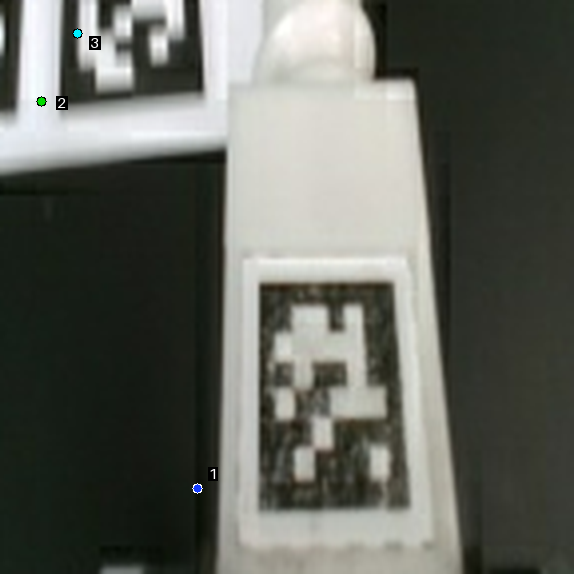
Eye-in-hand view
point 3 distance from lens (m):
0.221
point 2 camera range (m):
0.212
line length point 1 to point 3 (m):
0.104
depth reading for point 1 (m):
0.178
